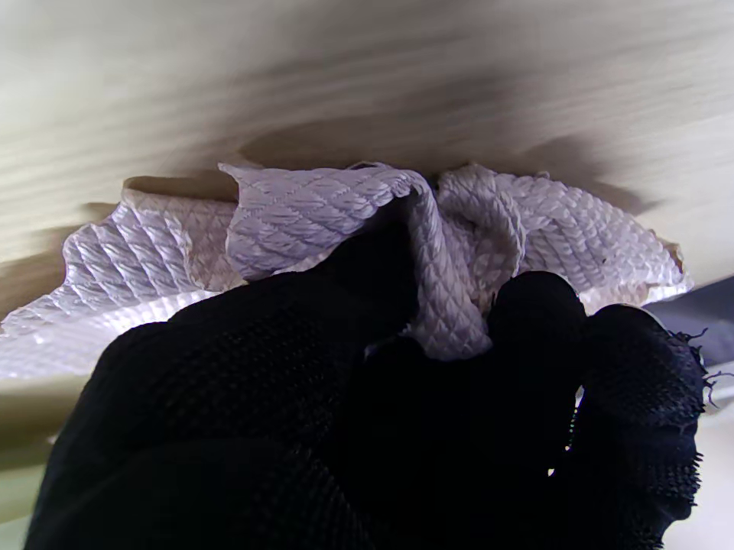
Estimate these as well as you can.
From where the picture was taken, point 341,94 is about 5.9 cm away.
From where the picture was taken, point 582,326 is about 9.7 cm away.
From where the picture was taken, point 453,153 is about 8.2 cm away.
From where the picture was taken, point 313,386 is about 7.0 cm away.
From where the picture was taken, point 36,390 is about 18.0 cm away.
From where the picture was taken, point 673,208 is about 15.5 cm away.
